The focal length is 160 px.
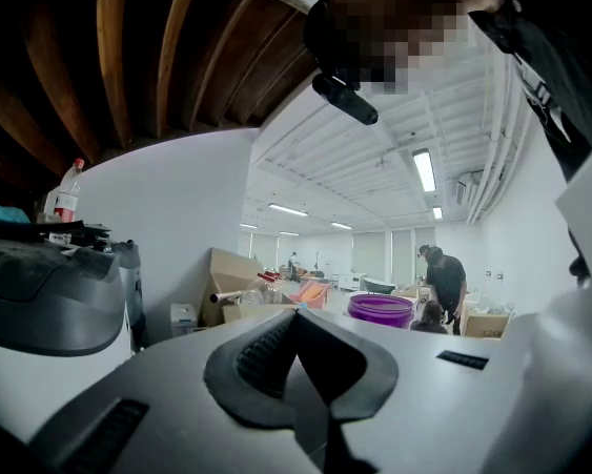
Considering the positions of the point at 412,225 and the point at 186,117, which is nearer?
the point at 186,117

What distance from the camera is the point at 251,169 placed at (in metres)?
2.442

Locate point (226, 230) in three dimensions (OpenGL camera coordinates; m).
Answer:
(-0.657, 0.057, -1.430)

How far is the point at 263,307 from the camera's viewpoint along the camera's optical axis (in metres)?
0.802

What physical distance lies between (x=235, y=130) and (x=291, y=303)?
69.25 inches

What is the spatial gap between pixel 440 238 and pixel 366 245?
2414 mm

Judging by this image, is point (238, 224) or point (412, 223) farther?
point (412, 223)

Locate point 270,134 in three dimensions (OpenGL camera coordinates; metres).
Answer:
(-0.271, 1.105, -1.501)

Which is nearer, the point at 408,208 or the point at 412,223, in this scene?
the point at 408,208

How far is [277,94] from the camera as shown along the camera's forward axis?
116.2 cm

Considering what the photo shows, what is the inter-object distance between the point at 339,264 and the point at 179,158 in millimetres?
5575

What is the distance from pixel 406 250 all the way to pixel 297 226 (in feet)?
12.418

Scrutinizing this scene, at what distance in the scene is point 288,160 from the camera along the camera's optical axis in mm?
2405

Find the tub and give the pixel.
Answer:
(383, 306)

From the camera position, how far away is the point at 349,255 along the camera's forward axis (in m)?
5.483

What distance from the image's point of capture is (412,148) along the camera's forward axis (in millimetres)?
1597

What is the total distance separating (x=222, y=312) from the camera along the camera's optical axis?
2.324 feet

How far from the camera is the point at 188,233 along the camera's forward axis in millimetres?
1178
